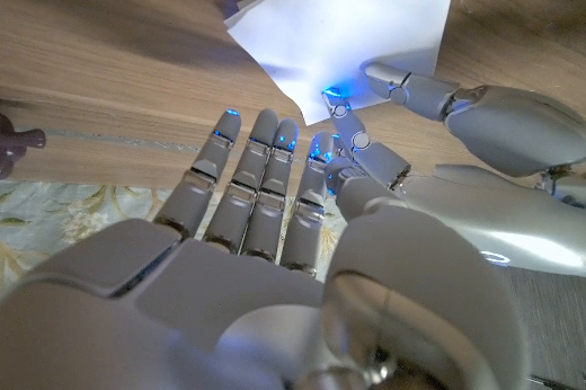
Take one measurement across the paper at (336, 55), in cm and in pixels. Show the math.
Physical span ≈ 12.3 cm
Edge pixels: (251, 55), (436, 55)
Apparent span = 436 − 251 = 185 px
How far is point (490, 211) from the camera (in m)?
0.14
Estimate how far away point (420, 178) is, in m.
0.16
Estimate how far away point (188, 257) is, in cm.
6.8
